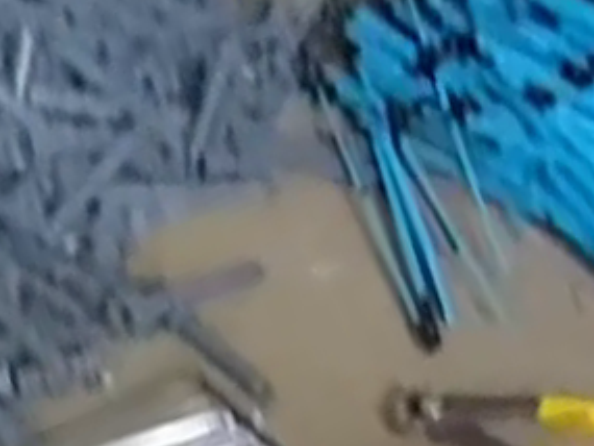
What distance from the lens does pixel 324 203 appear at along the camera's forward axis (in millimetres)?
740

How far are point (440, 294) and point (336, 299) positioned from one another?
2.07 inches

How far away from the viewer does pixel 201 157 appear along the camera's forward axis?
2.474 ft

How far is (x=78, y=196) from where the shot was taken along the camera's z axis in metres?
0.73

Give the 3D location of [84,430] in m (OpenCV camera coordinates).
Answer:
(-0.094, 0.092, 0.606)

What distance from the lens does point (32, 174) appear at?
0.72 meters

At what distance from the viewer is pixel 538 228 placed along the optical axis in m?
0.70

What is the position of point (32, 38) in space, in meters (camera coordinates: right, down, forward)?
(-0.142, -0.099, 0.750)

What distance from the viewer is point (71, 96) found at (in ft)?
2.47

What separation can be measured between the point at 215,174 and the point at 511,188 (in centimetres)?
16.1

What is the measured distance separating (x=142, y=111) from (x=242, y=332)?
0.16 metres

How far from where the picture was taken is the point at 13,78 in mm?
743

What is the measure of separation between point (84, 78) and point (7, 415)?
228 millimetres

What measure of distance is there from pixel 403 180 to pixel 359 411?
0.533ft

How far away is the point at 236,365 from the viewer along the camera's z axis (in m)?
0.64

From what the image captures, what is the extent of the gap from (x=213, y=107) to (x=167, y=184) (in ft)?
0.20

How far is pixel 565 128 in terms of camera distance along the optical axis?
2.265ft

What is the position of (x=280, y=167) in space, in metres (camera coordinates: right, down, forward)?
(-0.009, -0.030, 0.761)
